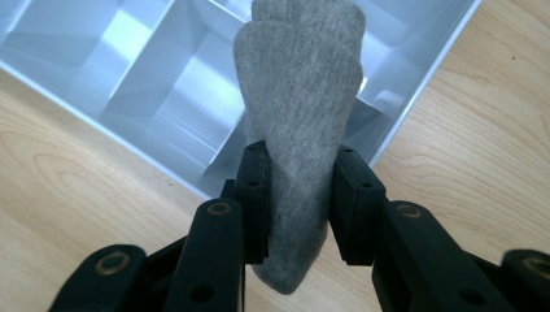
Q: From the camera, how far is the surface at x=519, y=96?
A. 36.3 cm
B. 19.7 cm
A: B. 19.7 cm
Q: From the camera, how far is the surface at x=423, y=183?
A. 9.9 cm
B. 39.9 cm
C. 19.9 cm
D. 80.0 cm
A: C. 19.9 cm
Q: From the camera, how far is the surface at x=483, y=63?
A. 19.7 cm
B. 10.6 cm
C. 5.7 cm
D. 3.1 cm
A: A. 19.7 cm
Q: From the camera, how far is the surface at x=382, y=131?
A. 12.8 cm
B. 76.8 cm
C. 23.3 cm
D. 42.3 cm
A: A. 12.8 cm
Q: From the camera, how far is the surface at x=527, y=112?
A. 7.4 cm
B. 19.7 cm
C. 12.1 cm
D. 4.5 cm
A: B. 19.7 cm
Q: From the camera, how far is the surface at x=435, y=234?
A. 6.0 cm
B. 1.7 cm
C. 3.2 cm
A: A. 6.0 cm
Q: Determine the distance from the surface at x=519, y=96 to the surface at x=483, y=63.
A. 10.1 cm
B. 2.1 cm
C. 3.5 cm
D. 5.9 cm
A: C. 3.5 cm
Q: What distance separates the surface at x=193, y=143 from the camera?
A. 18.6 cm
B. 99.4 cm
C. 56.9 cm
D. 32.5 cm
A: A. 18.6 cm
